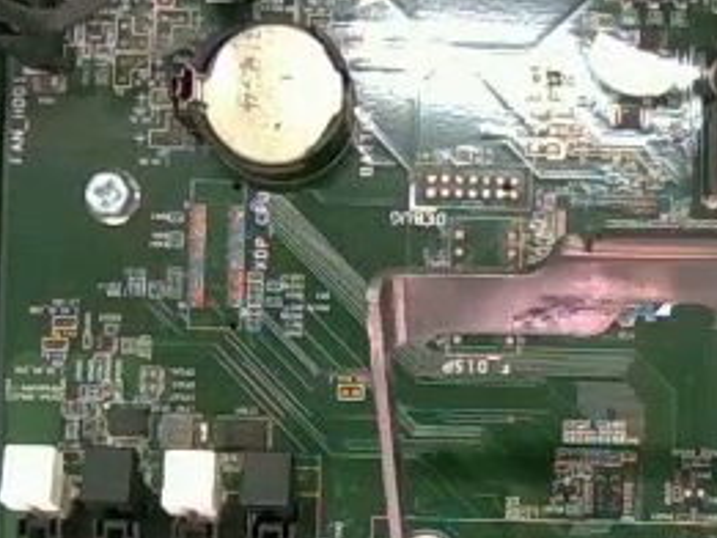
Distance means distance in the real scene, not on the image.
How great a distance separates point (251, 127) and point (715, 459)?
8.2 cm

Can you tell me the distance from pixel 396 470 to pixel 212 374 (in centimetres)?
3.1

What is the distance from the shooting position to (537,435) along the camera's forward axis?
0.511 feet

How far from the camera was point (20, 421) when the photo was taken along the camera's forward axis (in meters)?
0.167

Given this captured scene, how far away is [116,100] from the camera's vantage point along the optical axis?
17.2 centimetres

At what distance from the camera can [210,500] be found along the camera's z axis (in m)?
0.143

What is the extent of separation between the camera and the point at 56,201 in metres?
0.171

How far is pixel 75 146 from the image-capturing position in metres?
0.172

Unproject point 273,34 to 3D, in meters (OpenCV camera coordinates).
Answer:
(-0.011, -0.033, 0.164)

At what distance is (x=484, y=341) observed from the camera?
6.28 inches

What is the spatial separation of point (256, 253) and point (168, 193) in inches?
0.62

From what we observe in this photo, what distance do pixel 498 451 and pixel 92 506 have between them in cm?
5.6

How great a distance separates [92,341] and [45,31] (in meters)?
0.043

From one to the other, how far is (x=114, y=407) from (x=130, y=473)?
0.021 meters

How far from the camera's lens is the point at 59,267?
0.556 ft

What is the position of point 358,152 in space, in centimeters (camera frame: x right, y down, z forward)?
(0.1, -1.7, 16.6)

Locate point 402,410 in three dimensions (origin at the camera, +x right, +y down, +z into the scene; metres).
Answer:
(0.007, 0.021, 0.159)

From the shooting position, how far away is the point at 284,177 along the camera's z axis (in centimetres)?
16.4
